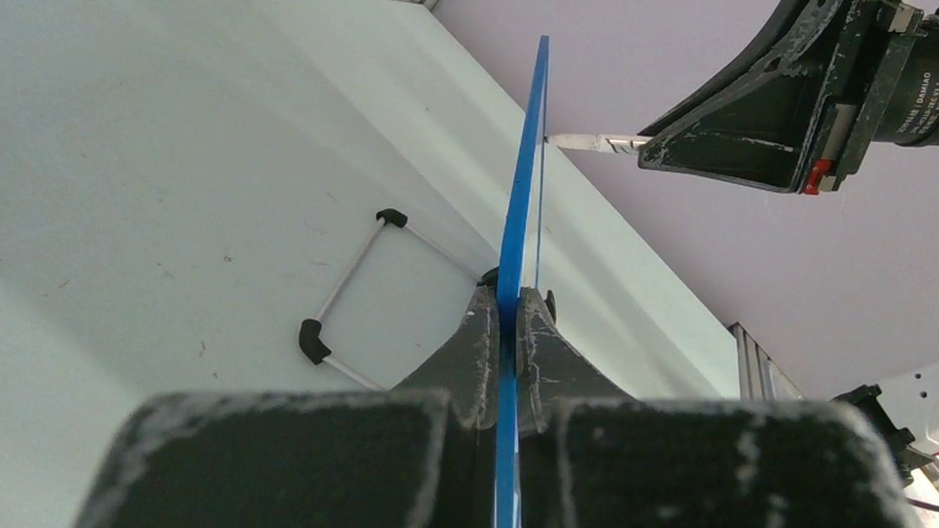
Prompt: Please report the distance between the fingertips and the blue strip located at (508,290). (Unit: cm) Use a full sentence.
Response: Right now, the blue strip located at (508,290) is 2.0 cm from the gripper tips.

